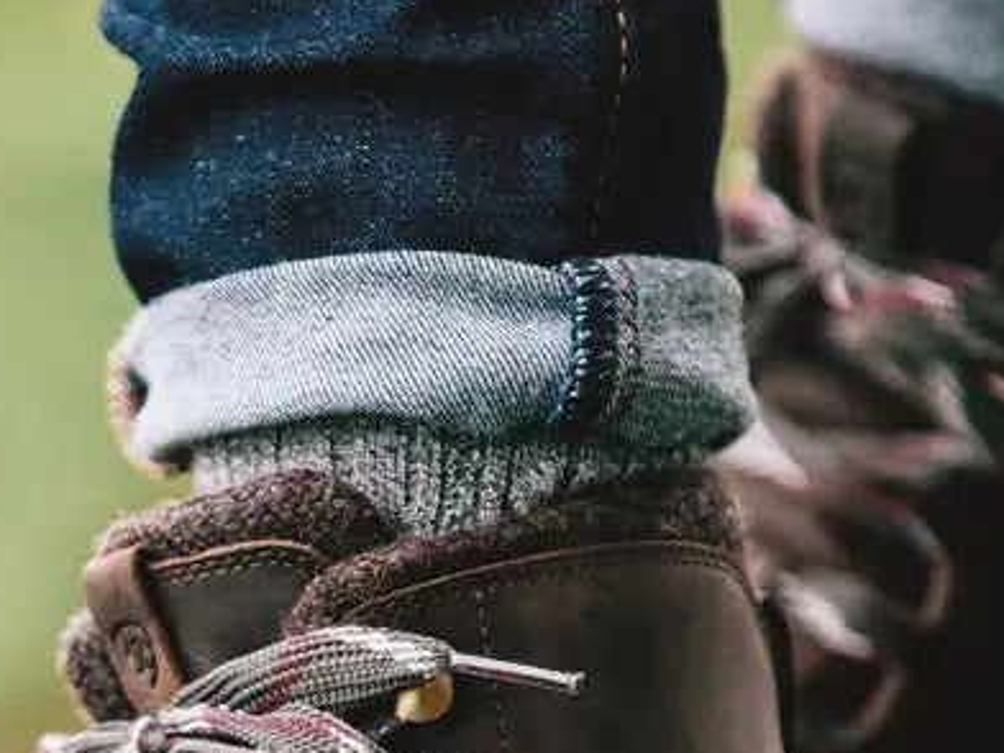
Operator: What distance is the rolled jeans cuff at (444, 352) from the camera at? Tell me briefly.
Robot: Roughly 27.1 inches from the viewpoint.
